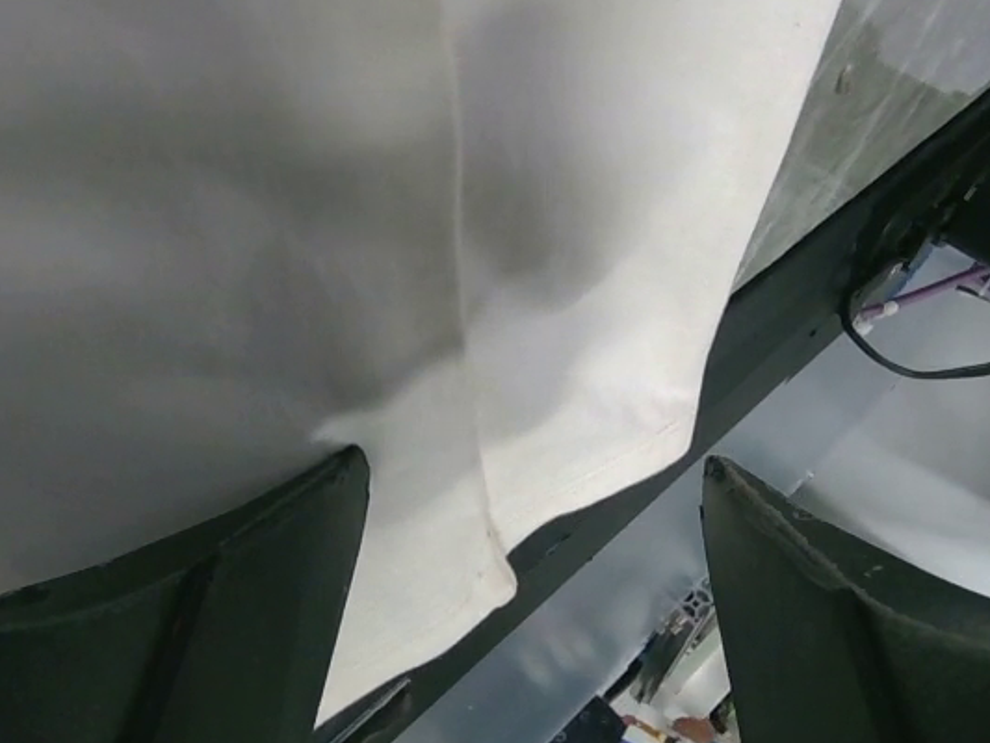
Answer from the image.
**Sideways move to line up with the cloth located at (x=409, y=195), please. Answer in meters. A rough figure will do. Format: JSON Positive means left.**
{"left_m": 0.02}

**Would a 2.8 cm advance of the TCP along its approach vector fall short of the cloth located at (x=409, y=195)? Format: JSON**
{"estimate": false}

